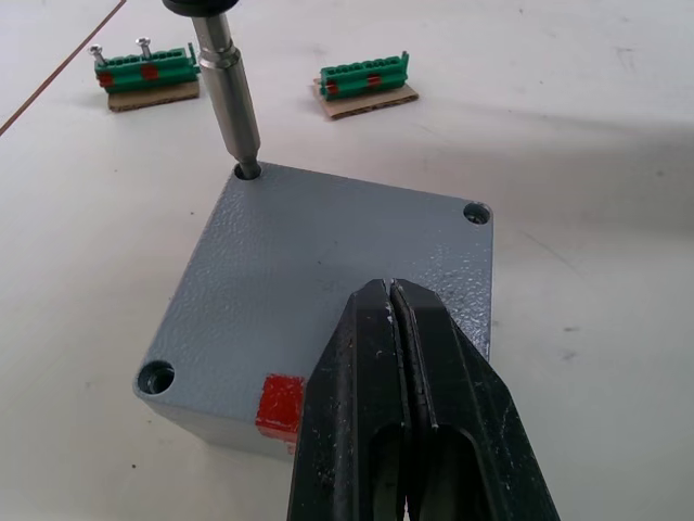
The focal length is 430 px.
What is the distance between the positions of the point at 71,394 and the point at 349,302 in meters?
0.110

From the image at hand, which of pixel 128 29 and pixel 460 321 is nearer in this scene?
pixel 460 321

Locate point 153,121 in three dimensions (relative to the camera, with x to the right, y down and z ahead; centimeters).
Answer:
(-9.6, -6.8, 21.0)

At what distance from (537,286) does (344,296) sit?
0.104 meters

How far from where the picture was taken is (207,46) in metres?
0.092

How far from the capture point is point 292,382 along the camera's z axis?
0.306ft

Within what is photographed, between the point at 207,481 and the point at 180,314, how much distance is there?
6.1cm

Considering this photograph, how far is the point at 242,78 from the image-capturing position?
10.2cm

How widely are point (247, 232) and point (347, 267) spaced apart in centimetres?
2.8

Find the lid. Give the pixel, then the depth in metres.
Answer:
(326, 294), 0.106 metres

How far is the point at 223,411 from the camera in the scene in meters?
0.089

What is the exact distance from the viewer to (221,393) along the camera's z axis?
9.1 centimetres

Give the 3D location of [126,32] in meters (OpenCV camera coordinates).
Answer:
(-0.129, -0.133, 0.247)

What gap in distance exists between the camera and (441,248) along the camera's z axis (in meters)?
0.116

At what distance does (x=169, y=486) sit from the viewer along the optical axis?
4.98 inches

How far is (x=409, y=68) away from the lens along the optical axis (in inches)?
9.80

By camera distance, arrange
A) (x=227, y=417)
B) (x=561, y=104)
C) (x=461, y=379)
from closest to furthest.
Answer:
1. (x=461, y=379)
2. (x=227, y=417)
3. (x=561, y=104)

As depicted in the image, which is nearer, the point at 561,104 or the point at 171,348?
the point at 171,348
